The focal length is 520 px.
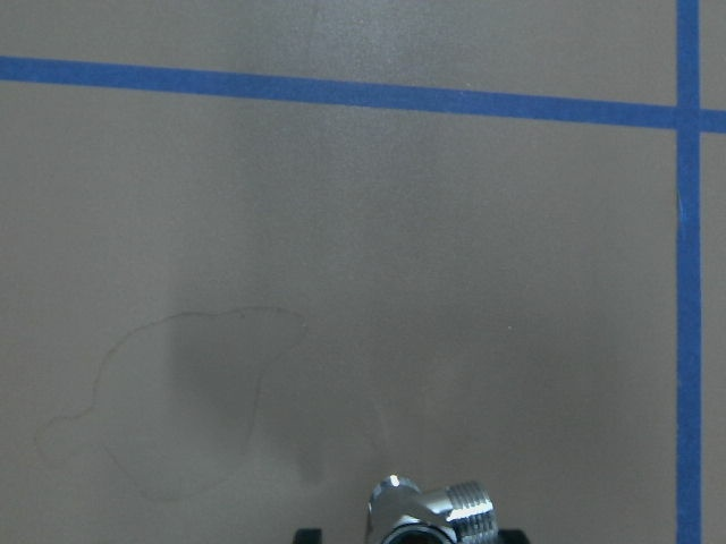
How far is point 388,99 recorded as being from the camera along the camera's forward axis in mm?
216

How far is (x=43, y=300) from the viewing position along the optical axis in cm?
20.3

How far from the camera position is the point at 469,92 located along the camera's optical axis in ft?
0.714

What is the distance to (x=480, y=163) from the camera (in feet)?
0.705

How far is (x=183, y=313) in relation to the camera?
0.204m

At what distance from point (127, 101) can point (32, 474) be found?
0.490 ft

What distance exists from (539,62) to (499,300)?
102 millimetres

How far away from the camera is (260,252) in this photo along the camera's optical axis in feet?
0.682

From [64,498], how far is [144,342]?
0.212 ft

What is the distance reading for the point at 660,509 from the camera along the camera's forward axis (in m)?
0.204

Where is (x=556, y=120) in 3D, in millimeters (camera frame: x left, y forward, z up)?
(-80, 218, 62)

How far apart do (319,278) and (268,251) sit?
0.076 feet

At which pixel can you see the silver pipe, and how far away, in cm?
[429,511], 16.0 cm

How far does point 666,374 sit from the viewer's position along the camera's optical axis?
20.9cm

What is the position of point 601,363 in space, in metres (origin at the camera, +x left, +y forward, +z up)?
(-0.095, 0.209, -0.037)
